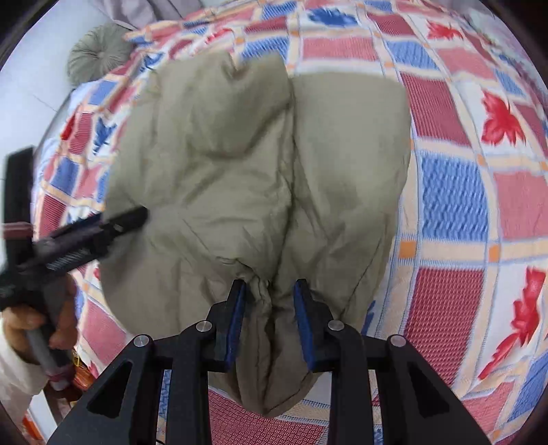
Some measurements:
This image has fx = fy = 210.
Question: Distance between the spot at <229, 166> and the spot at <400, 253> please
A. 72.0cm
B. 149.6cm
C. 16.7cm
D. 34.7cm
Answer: C

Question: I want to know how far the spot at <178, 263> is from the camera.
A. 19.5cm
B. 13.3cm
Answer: B

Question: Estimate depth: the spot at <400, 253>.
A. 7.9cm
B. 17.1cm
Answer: B

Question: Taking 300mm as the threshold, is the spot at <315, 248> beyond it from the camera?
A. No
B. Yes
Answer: A

